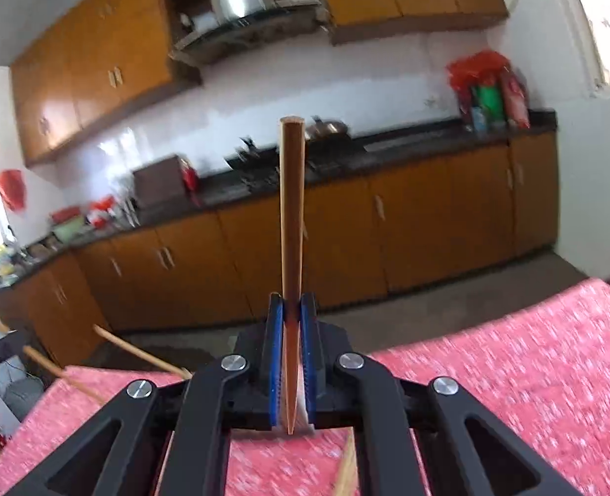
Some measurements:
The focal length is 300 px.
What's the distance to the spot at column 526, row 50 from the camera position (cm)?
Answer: The spot at column 526, row 50 sits about 116.2 cm away.
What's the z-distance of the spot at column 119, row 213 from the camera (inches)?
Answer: Roughly 81.0 in from the viewpoint.
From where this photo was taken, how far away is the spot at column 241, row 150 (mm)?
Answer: 1503 mm from the camera.
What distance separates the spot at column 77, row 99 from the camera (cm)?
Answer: About 146.4 cm.
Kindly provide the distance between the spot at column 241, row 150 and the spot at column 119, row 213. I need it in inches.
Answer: Straight line: 50.2 in.
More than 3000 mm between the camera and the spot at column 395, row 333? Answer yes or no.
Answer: No.
